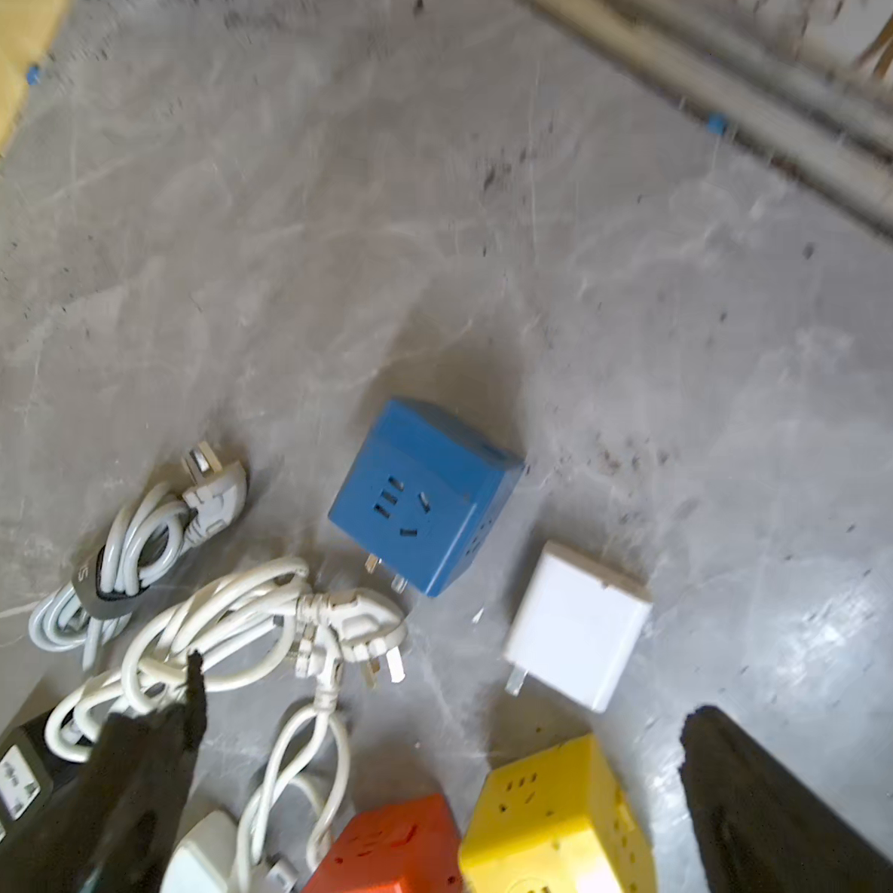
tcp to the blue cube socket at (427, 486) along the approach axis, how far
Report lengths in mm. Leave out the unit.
117
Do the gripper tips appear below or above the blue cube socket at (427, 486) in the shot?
Below
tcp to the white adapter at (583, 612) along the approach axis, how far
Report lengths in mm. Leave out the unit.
103
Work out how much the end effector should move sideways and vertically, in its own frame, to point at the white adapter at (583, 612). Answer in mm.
right by 66 / down by 70
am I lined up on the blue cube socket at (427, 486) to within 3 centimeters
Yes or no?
Yes
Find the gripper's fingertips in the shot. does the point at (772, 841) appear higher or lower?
Lower
